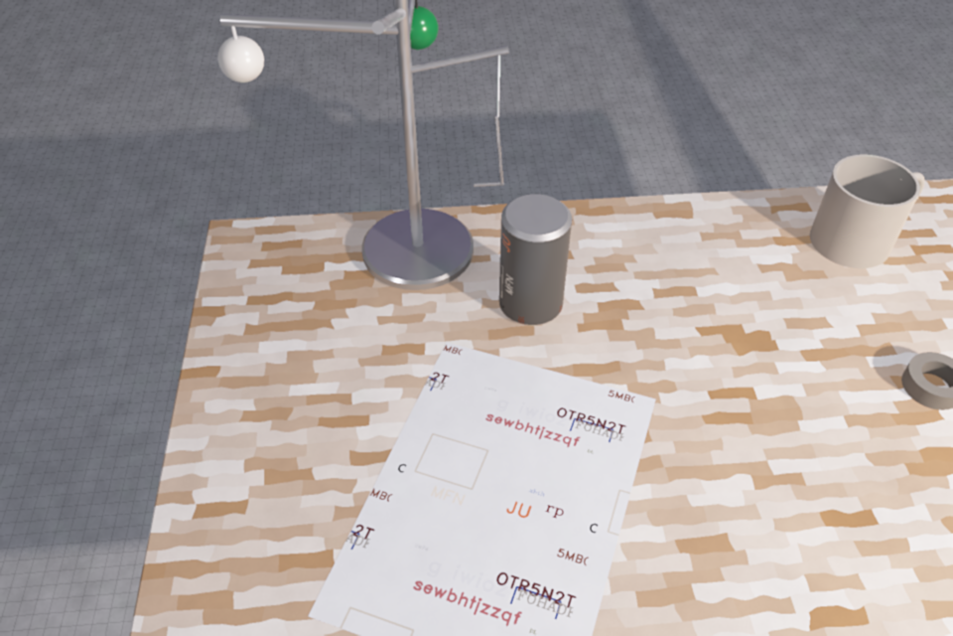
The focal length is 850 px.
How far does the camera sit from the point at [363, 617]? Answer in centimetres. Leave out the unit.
65.9
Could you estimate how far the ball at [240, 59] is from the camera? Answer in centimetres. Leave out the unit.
74.9
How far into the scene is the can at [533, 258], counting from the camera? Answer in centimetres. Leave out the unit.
79.0
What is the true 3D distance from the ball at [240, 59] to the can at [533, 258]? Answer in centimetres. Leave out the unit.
31.4
